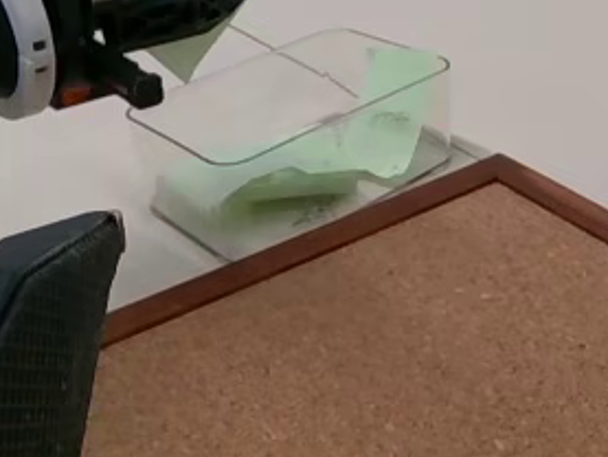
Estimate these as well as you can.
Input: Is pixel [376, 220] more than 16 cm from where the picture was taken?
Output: Yes.
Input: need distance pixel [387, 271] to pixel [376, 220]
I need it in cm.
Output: 3.9 cm.
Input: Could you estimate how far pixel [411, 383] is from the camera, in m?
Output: 0.301 m.
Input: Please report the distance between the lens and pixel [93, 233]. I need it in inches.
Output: 3.8 in.
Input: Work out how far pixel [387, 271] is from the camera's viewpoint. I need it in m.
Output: 0.357 m.
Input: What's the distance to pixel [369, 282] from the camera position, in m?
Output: 0.353 m.
